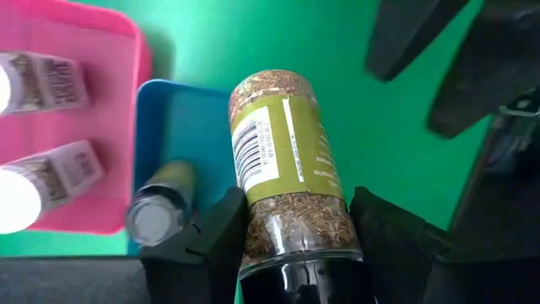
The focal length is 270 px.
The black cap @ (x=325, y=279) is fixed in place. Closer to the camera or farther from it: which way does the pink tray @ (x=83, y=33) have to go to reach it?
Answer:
Closer.
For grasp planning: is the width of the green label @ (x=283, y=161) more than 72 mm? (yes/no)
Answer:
No.
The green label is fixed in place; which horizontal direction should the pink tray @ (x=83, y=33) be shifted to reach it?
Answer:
Right.
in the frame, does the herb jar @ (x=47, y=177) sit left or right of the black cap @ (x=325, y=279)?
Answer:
Left.
